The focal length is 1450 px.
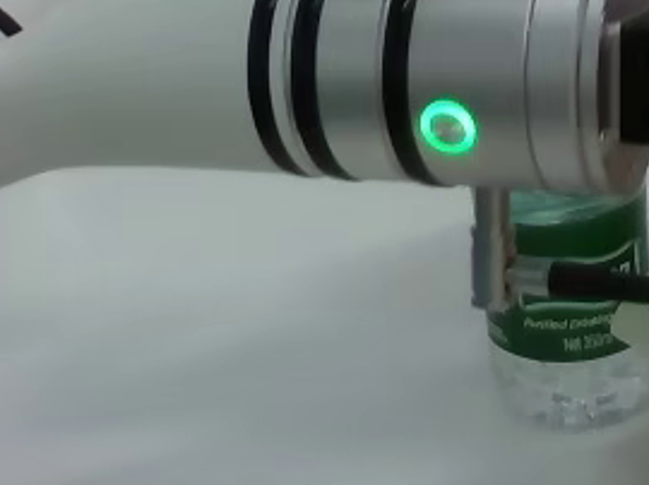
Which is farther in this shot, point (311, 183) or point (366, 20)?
point (311, 183)

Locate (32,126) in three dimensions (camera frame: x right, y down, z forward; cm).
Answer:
(-7.9, -3.2, 39.3)

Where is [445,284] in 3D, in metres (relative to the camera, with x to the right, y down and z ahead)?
(0.053, 0.018, 0.640)

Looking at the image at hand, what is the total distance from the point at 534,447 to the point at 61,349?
0.227 meters

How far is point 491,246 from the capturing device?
0.435 meters

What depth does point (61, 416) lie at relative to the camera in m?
0.584

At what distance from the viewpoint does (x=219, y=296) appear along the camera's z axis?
2.169 feet

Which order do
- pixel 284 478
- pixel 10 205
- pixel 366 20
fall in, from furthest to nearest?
pixel 10 205
pixel 284 478
pixel 366 20

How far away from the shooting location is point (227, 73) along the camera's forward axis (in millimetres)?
369

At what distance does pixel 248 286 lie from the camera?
2.190ft

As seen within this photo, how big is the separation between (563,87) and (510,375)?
8.03 inches

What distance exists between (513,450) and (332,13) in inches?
8.37

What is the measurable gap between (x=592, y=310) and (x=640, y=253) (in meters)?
0.027

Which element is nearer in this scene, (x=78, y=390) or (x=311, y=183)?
(x=78, y=390)

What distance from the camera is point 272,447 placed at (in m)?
0.540

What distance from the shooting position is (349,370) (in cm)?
58.2

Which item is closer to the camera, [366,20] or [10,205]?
[366,20]

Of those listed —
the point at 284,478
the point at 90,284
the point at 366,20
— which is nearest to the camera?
the point at 366,20

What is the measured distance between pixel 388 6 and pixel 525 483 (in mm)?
205

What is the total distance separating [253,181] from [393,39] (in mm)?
436

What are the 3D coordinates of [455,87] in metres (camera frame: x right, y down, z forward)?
(0.031, -0.037, 0.347)

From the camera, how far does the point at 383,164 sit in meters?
0.367

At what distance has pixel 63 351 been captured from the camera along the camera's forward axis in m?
0.634
